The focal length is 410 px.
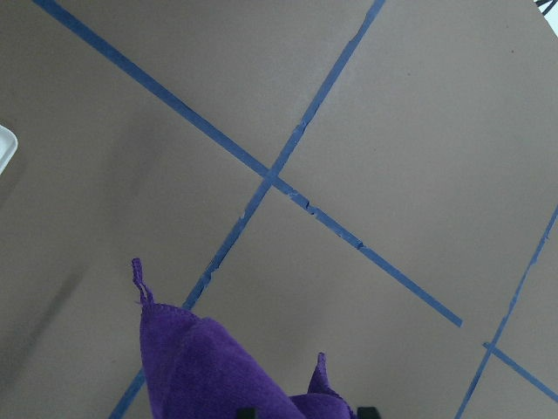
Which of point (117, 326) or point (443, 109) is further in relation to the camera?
point (443, 109)

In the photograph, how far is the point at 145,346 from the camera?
24.0 centimetres

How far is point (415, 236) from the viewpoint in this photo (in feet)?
1.534

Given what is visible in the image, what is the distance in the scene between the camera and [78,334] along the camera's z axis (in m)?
0.322

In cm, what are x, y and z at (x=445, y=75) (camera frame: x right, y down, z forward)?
(19.1, -15.7, 46.7)

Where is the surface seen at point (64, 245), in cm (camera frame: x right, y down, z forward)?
(-16.6, 2.6, 31.2)

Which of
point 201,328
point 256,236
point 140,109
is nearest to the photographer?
point 201,328

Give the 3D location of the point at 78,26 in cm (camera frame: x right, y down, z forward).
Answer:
(-15.1, -14.0, 30.4)

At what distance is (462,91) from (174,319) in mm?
422

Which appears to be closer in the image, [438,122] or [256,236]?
[256,236]

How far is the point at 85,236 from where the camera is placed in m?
0.318

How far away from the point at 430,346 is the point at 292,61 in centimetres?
36.6

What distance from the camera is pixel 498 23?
1.634 feet

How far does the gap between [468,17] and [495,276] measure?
326mm

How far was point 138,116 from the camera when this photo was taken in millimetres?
328

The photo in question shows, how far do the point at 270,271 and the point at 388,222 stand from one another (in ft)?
0.487

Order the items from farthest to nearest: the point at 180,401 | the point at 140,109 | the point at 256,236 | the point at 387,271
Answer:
the point at 387,271
the point at 256,236
the point at 140,109
the point at 180,401

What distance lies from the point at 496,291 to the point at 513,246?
0.217ft

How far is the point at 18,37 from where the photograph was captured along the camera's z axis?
28.9 centimetres

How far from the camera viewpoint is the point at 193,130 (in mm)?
348

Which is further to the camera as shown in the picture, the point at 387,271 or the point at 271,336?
the point at 387,271

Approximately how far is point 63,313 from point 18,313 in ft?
0.098

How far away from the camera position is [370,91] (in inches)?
16.69
